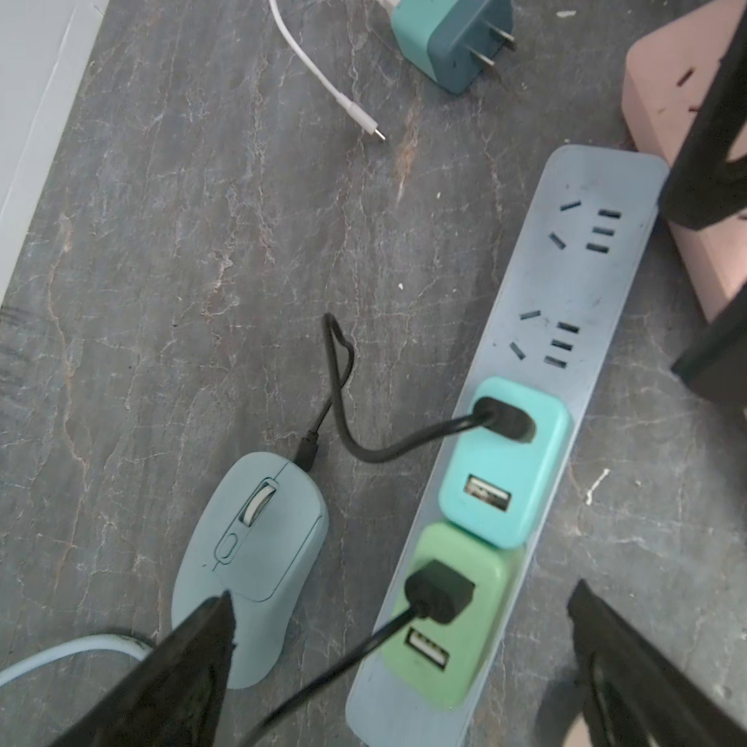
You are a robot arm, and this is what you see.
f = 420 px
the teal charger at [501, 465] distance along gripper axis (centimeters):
2.7
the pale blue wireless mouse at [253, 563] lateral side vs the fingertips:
left
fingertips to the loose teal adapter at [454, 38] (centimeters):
21.9
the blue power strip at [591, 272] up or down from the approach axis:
up
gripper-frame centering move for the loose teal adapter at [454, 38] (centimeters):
2.5 to the right, then 13.0 up
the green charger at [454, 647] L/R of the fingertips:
right
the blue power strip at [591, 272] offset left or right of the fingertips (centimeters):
7.0 to the right
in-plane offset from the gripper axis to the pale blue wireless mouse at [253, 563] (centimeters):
6.4 to the left, then 6.3 down
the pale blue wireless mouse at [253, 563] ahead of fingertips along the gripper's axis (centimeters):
6.6
